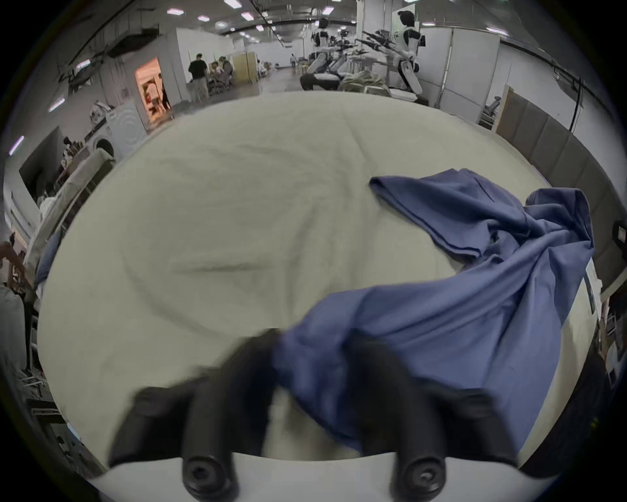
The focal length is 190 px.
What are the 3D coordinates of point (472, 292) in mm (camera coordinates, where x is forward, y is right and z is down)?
(132, 151, 38)

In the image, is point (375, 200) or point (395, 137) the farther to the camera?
point (395, 137)

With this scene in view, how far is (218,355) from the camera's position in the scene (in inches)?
4.32

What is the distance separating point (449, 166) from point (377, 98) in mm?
596

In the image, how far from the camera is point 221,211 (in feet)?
0.602

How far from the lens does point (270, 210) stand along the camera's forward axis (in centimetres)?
18.0

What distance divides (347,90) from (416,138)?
1214mm

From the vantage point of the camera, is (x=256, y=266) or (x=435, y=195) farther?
(x=435, y=195)

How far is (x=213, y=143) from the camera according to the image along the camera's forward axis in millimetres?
300

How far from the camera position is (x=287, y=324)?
12.0 cm

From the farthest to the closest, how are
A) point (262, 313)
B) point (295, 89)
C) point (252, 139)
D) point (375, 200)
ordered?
point (295, 89)
point (252, 139)
point (375, 200)
point (262, 313)

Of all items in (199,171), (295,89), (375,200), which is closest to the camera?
(375,200)

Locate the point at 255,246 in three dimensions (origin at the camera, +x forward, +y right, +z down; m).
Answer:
(0.156, -0.051, -0.005)

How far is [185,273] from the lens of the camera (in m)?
0.144

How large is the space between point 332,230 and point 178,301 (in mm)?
152

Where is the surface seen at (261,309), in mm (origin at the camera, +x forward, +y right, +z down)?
(127, -38, 42)

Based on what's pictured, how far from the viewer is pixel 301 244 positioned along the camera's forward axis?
15.6 cm

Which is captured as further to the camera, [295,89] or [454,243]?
[295,89]

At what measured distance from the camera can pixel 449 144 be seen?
31.3 centimetres

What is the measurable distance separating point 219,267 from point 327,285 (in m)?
0.093

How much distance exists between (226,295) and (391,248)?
0.142 metres

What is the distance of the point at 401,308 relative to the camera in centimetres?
13.2

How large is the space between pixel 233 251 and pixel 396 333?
0.154 meters
